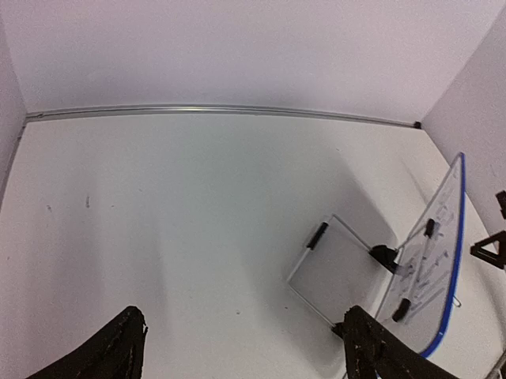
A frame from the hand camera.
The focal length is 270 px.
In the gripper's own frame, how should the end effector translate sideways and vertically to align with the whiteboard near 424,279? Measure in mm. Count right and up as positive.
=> 184, -99
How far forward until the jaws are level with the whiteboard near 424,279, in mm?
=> 100
